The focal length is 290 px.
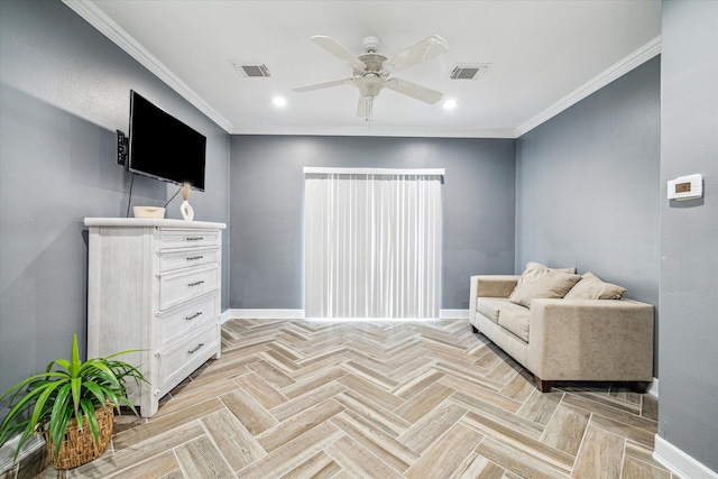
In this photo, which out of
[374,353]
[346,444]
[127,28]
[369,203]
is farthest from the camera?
[369,203]

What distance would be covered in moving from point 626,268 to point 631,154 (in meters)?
0.95

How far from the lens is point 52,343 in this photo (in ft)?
5.36

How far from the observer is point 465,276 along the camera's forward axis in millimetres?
4016

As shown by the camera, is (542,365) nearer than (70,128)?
No

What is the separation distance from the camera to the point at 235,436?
1.65 m

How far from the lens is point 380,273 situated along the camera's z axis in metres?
3.97

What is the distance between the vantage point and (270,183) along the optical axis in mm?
3957

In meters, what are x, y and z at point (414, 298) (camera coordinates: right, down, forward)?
(0.77, 0.82, 3.96)

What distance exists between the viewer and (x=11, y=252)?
4.74ft

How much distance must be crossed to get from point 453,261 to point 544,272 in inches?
47.8

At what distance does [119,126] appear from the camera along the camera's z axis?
2.10m

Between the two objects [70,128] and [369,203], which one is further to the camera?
[369,203]

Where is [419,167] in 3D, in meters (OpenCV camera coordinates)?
(0.84, -1.01, 4.00)

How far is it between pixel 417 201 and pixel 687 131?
271 centimetres

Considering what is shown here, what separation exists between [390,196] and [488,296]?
1.77 meters

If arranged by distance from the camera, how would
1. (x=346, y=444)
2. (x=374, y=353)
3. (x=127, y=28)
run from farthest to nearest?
(x=374, y=353) → (x=127, y=28) → (x=346, y=444)

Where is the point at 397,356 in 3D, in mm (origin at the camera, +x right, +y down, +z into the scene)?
(375, 1130, 2766)

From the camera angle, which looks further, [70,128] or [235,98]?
[235,98]

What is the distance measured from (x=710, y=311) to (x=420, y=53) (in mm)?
1955

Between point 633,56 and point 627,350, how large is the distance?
2.26 metres

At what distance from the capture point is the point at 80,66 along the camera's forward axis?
1.80m

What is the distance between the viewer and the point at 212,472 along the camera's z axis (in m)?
1.40
